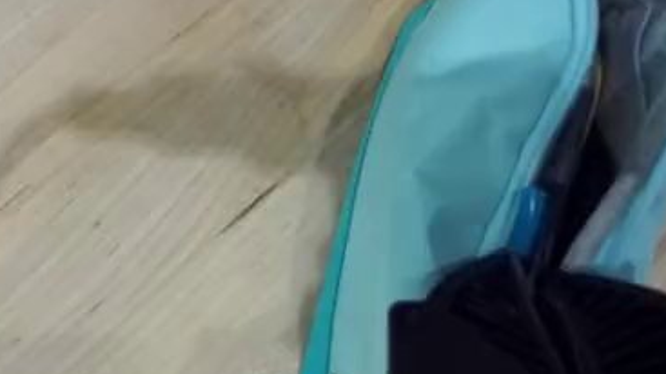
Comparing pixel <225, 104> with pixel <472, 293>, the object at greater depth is pixel <225, 104>.
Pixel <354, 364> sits 209 mm from the camera.
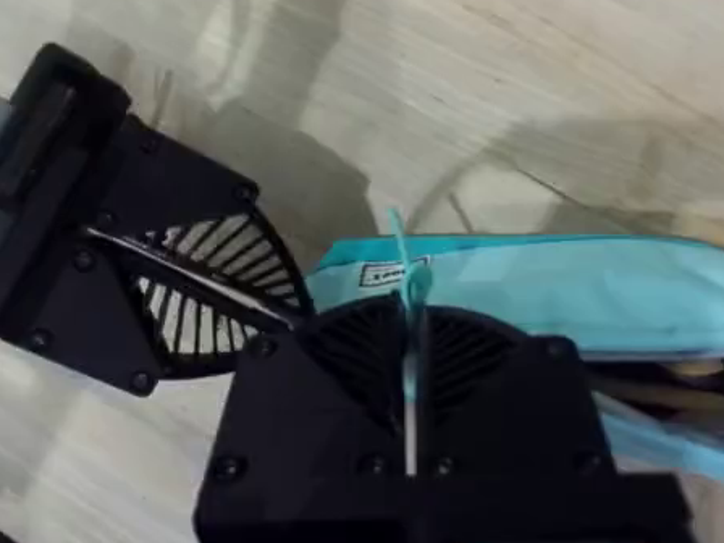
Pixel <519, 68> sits 290 mm from the camera.
